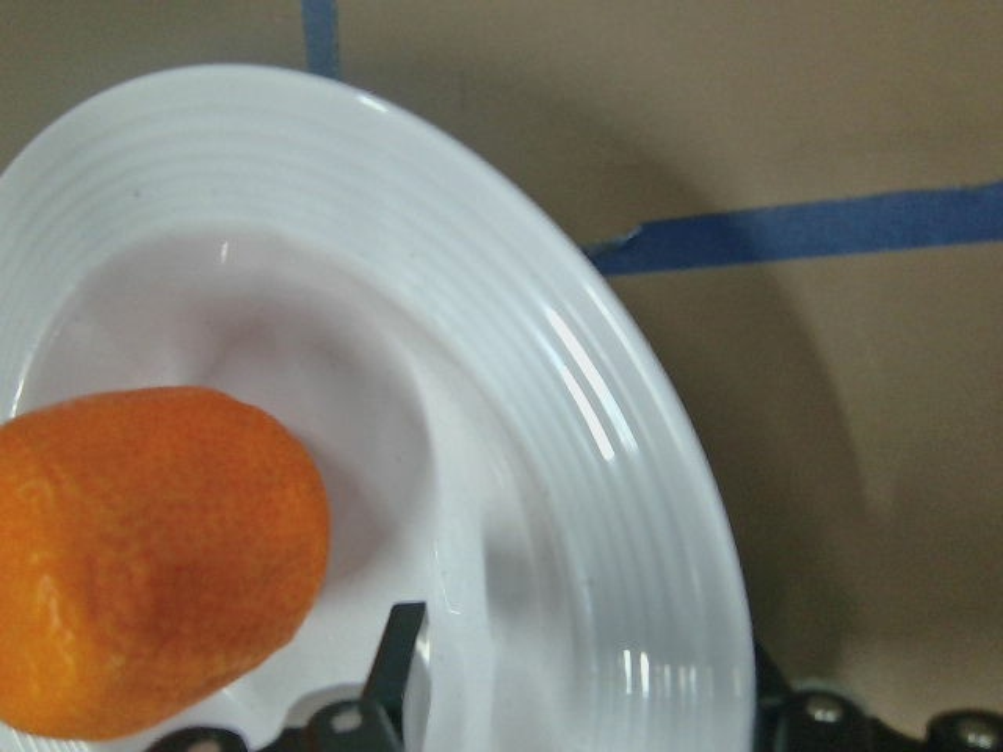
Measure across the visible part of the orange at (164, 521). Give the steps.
True span ≈ 6.6 cm
Endpoints: (164, 389), (164, 718)
Span in the image = 718 - 389 = 329 px
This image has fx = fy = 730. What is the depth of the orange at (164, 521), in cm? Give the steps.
Distance from the camera = focal length · true span / span in the image = 730 · 6.6 / 329 = 14.6 cm
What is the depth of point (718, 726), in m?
0.124
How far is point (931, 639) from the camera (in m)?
0.135
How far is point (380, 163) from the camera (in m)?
0.132
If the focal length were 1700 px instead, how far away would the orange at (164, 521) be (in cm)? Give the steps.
Distance from the camera = focal length · true span / span in the image = 1700 · 6.6 / 329 = 34.1 cm
